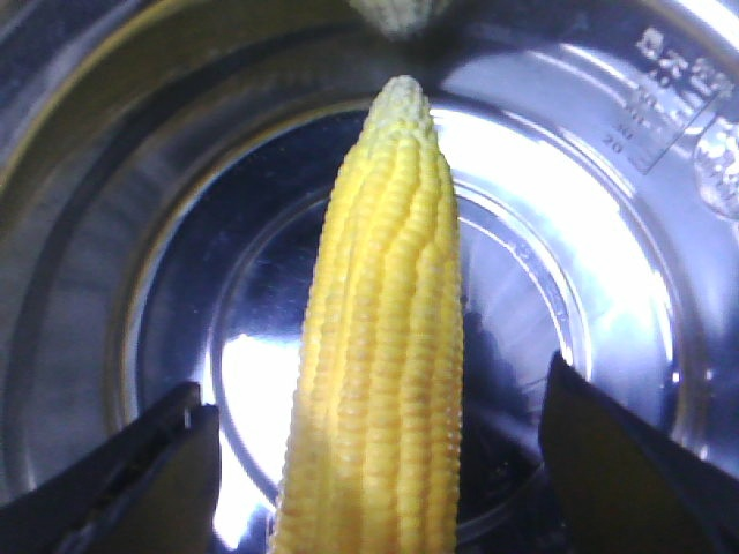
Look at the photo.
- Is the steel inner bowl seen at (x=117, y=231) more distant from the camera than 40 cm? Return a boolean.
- false
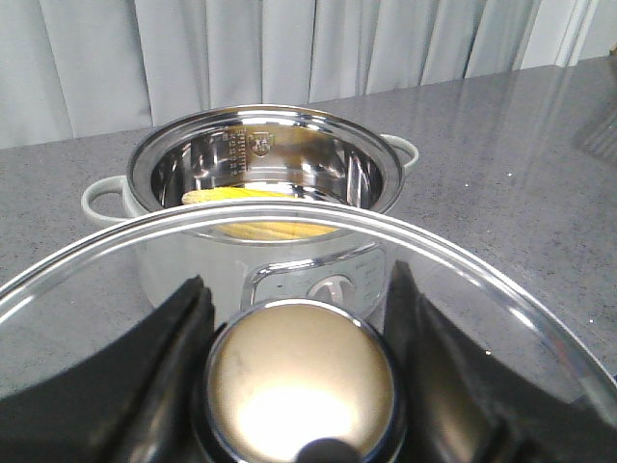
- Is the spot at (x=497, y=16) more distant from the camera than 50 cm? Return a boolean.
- true
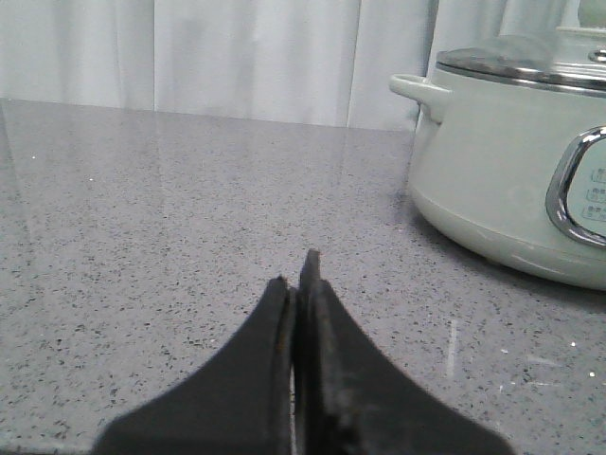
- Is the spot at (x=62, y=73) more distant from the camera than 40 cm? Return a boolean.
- true
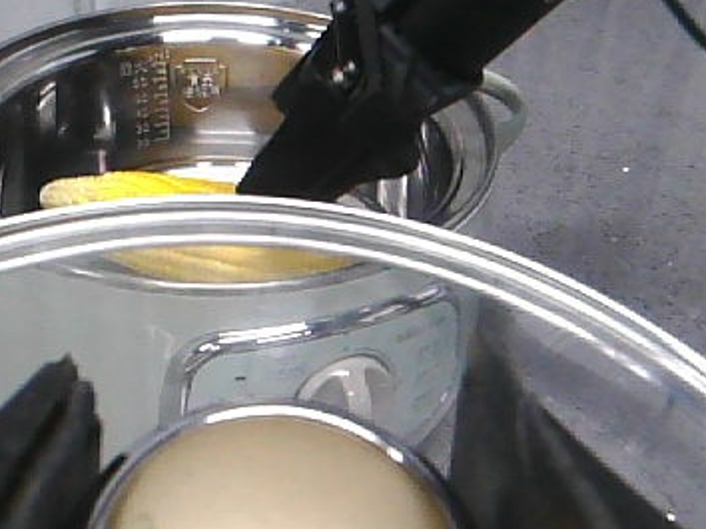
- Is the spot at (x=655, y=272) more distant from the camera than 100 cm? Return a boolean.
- false
